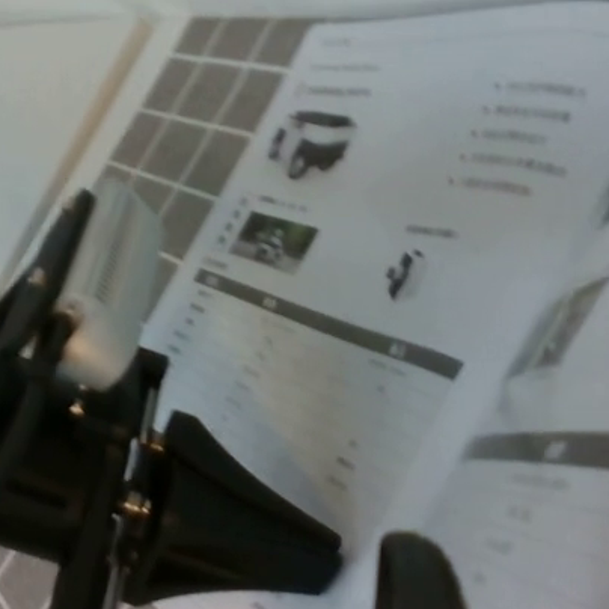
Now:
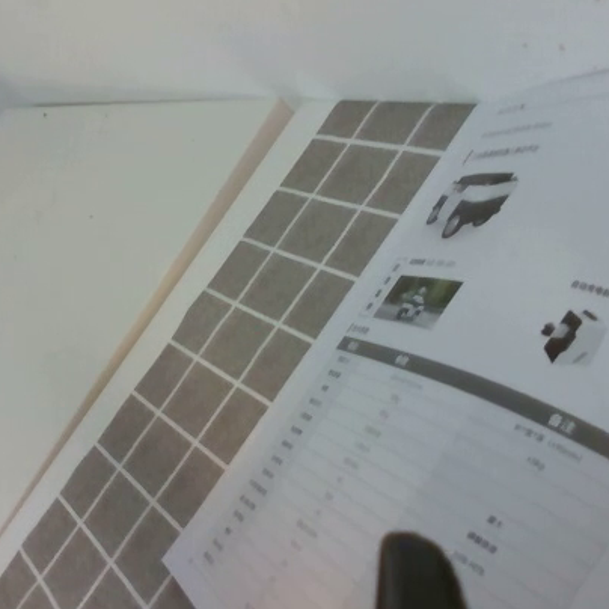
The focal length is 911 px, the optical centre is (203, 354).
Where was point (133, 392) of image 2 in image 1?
hidden
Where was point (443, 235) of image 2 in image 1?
[290, 175]
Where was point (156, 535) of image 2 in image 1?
hidden
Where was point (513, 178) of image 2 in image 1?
[351, 123]
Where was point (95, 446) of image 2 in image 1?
out of view
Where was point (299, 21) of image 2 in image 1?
out of view
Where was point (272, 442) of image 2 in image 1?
hidden
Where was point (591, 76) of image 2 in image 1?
[416, 21]
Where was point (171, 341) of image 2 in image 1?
hidden
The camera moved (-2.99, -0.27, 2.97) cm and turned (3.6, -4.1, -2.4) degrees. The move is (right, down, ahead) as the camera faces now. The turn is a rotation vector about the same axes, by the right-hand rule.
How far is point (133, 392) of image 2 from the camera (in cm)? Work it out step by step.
Same point in image 1: hidden, so can't triangulate
Depth by eye ≈ 55.1 cm
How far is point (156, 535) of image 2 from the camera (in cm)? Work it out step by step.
Same point in image 1: hidden, so can't triangulate
Depth by eye ≈ 46.5 cm
